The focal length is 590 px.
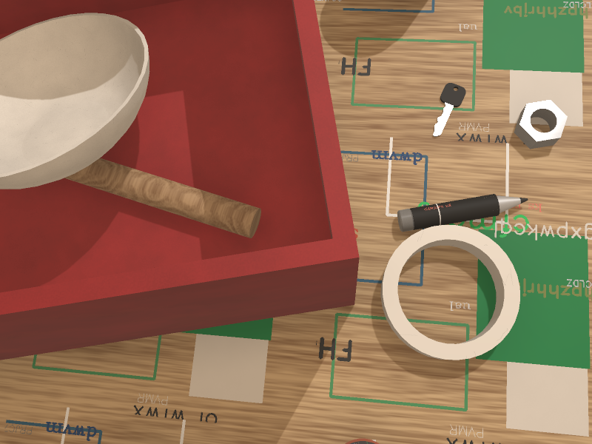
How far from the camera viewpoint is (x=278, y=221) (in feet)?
1.544

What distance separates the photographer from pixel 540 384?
1.406ft

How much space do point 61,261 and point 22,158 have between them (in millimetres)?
87

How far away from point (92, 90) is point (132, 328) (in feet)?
0.723

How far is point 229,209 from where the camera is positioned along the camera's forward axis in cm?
45.0

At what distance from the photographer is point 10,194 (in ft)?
1.629

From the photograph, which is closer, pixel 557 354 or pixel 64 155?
pixel 64 155

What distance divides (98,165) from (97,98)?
60mm

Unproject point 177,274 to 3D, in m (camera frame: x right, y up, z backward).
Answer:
(-0.050, -0.022, -0.245)

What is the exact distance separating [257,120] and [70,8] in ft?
0.639

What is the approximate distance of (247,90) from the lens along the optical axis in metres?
0.499

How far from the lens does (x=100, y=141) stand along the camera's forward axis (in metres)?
0.393

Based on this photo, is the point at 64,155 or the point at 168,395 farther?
the point at 168,395

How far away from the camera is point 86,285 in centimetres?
24.7

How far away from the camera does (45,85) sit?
0.499 m

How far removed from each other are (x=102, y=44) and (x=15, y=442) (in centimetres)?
32.4

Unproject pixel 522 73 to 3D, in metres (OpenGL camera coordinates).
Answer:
(0.187, 0.123, -0.484)

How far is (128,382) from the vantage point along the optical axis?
1.493ft

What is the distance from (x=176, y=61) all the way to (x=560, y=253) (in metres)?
0.354

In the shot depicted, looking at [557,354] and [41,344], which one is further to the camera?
[557,354]

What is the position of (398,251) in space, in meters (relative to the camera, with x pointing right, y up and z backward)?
(0.076, -0.022, -0.435)
